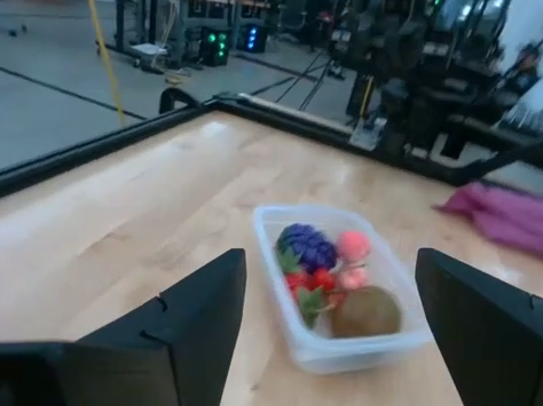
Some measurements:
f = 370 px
How much further along its pointing direction must the tool tip go to reach the level of the brown round fruit? Report lengths in m. Just the number.

0.133

How far in front of the tool tip does the red strawberry near (322, 280) sit along the approach axis, ignoring sideways offset? Report lengths in m. Just the number.

0.192

Is the brown round fruit to the gripper's left or to its right?

right

